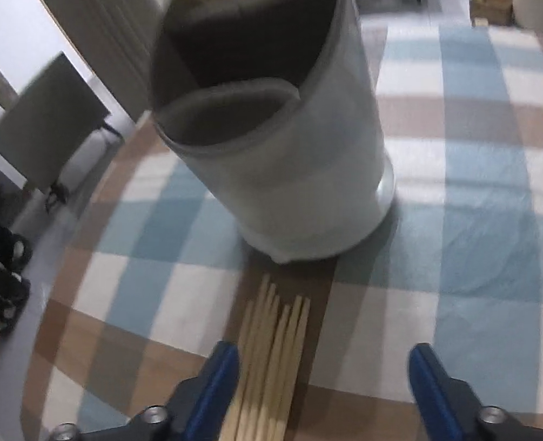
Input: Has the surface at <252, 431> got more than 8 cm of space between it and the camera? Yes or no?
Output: Yes.
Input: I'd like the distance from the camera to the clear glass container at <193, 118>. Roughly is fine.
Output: Not in view.
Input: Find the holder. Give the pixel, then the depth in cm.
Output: <285, 115>, 12 cm
